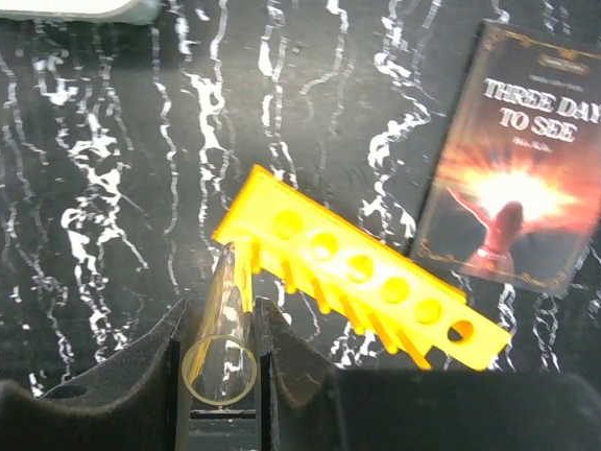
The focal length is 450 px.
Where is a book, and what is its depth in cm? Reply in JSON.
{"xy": [555, 98], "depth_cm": 37.8}
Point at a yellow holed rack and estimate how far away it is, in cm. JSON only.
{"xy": [362, 281], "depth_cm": 33.8}
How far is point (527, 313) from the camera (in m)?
0.438
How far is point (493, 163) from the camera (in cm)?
39.4
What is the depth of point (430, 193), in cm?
40.5
